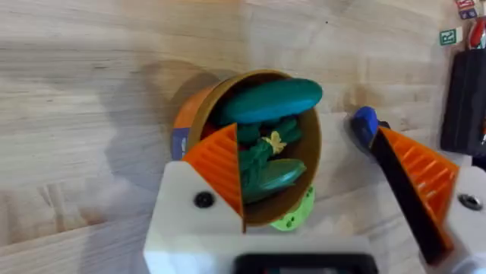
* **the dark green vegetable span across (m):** 0.035
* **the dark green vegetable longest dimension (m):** 0.093
